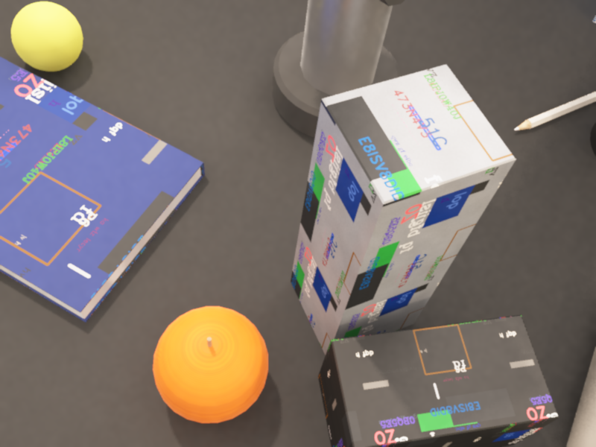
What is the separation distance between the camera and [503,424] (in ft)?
1.193

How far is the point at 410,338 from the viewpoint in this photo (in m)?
0.386

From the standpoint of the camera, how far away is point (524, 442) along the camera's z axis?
0.431m

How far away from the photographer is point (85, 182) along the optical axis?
486 mm

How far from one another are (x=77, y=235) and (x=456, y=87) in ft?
0.944

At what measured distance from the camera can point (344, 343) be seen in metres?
0.381

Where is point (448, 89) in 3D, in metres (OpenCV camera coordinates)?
(0.075, -0.066, 0.317)

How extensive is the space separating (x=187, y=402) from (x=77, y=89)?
31.2 cm

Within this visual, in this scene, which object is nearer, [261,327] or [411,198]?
[411,198]

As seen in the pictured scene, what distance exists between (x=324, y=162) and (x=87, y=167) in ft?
0.782

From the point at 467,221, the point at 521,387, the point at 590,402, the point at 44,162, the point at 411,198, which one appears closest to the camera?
the point at 411,198

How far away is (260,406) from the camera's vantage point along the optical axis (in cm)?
42.8

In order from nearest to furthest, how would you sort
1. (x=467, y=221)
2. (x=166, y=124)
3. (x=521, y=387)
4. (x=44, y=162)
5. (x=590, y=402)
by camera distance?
(x=467, y=221) < (x=521, y=387) < (x=590, y=402) < (x=44, y=162) < (x=166, y=124)

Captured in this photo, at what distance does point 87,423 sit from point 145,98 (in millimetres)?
277

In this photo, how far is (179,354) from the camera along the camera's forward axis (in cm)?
37.8

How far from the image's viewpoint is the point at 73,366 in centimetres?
43.2

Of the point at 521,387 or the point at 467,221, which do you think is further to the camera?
the point at 521,387

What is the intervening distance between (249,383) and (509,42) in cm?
44.2

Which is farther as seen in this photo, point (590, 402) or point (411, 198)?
point (590, 402)

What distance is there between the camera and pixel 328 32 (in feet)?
1.574

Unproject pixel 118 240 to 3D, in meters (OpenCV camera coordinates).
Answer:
(-0.130, 0.012, 0.463)

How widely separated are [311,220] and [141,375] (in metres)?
0.161

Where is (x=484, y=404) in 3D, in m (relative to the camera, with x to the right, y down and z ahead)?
(0.107, 0.104, 0.369)
